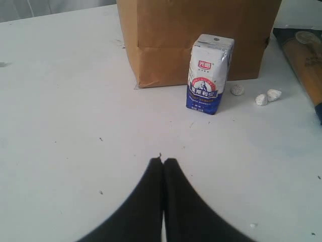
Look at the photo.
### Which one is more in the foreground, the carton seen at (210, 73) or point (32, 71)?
Looking at the carton seen at (210, 73) and point (32, 71), the camera sits closer to the carton seen at (210, 73).

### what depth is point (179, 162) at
In this image, the depth of point (179, 162) is roughly 29.9 cm.

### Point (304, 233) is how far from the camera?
Looking through the camera, point (304, 233) is about 23.7 cm away.

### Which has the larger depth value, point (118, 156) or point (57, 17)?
Between point (118, 156) and point (57, 17), the greater distance from the camera belongs to point (57, 17).

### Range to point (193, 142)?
The range from the camera to point (193, 142) is 32.4 cm.

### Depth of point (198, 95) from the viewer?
The range from the camera to point (198, 95) is 34.7 cm.

